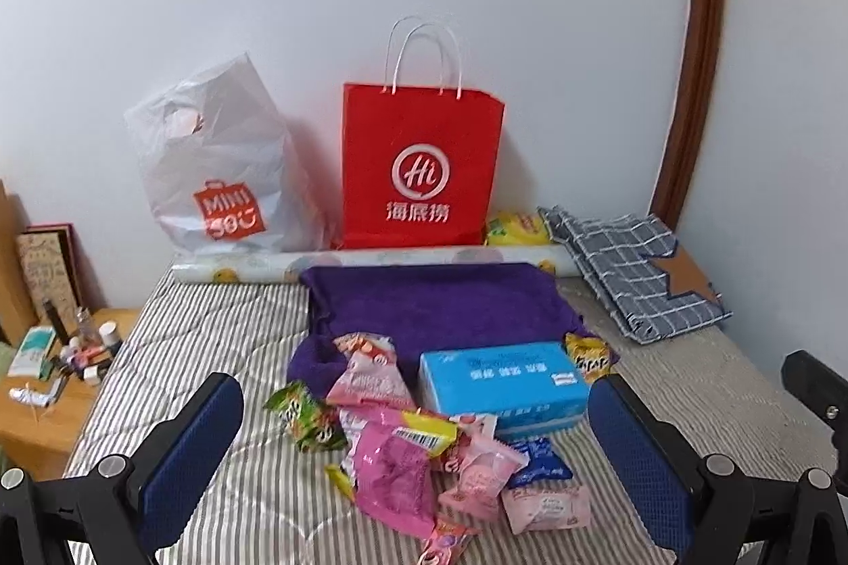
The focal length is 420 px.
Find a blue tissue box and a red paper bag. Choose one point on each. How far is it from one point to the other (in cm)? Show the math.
Blue tissue box: pixel (527, 384), depth ≈ 36.6 cm
Red paper bag: pixel (418, 149), depth ≈ 58.9 cm
Difference across the image ≈ 29.3 cm
Depth difference = 58.9 - 36.6 = 22.3 cm
Distance = sqrt(difference across the image^2 + depth difference^2) = sqrt(29.3^2 + 22.3^2) = 36.8 cm
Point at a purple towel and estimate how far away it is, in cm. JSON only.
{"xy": [425, 305], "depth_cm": 56.5}
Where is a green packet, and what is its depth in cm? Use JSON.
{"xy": [313, 427], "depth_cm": 33.5}
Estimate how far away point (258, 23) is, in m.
0.539
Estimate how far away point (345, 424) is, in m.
0.313
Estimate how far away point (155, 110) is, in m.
0.435
